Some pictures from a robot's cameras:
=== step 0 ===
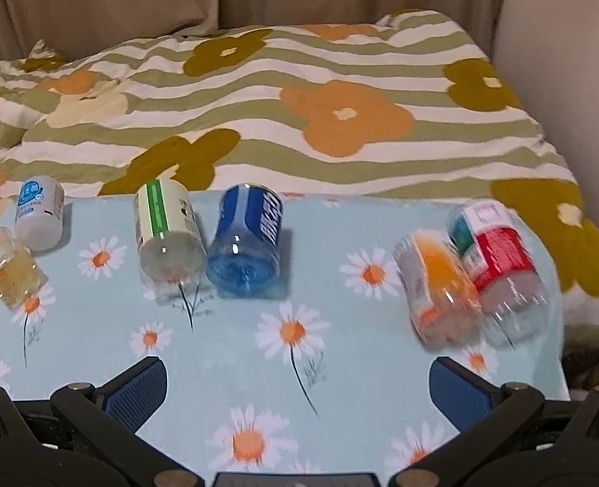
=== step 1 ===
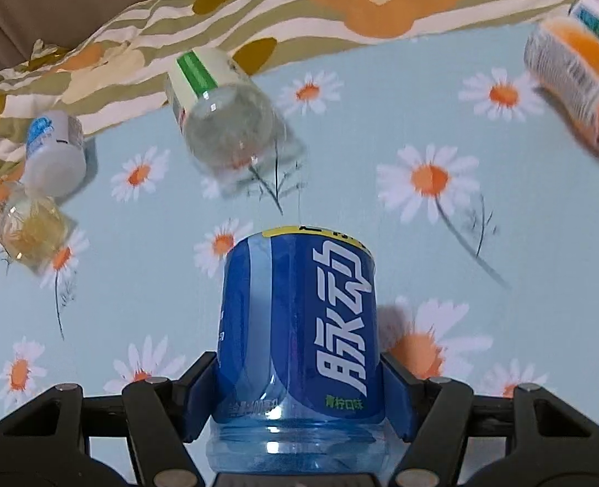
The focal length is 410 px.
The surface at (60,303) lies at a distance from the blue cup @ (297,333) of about 24 centimeters.
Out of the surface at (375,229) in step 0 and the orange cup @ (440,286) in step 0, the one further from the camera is the surface at (375,229) in step 0.
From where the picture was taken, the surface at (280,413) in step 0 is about 30 centimeters away.
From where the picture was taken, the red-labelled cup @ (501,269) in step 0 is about 31 centimeters away.
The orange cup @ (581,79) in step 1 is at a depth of 18 centimeters.
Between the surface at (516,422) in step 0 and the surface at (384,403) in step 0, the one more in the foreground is the surface at (516,422) in step 0.
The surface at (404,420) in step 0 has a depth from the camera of 29 centimeters.
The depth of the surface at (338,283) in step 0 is 37 centimeters.
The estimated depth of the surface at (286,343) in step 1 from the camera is 11 centimeters.
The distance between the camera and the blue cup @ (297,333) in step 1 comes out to 11 centimeters.
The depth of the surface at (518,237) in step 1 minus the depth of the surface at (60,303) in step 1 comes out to -8 centimeters.
